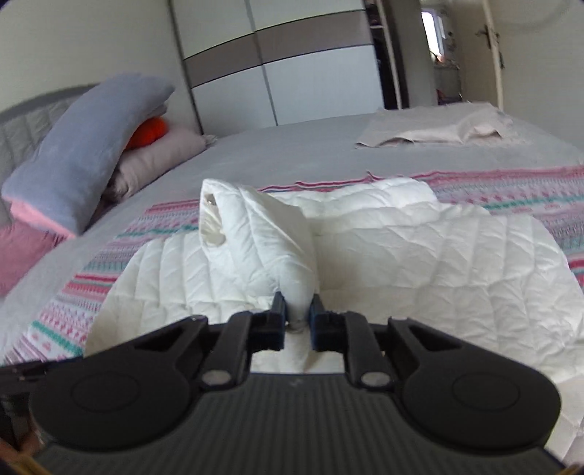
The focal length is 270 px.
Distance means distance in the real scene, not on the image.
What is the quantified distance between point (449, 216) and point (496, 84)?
1.93 metres

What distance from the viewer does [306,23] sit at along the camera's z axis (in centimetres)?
156.7

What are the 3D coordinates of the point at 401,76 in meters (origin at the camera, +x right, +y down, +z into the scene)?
(1.368, -2.062, 2.867)

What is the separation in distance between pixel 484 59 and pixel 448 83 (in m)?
2.58

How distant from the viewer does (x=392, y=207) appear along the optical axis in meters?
0.31

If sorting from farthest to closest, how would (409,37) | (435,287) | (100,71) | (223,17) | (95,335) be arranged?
(409,37), (223,17), (100,71), (95,335), (435,287)

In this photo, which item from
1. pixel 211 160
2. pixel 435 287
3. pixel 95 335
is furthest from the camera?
pixel 211 160

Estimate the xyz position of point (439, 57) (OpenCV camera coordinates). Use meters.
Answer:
(2.520, -3.143, 3.487)

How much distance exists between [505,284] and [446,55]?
5090 mm

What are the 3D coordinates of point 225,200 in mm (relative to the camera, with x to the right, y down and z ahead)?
(-44, -23, 167)

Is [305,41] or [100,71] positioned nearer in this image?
[100,71]

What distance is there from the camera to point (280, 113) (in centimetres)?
203.2

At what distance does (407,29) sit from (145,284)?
3981mm

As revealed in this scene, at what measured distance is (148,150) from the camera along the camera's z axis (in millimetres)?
960

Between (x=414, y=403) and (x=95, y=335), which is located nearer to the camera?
(x=414, y=403)

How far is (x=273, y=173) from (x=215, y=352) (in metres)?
0.63

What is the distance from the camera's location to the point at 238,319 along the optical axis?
9.1 cm

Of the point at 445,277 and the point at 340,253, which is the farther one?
the point at 340,253

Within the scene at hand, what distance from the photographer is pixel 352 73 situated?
1.72 meters

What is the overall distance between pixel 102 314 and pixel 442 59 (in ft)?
17.40

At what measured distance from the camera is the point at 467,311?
169 mm

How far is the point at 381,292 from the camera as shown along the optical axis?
0.20 m

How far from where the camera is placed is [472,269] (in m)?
0.20
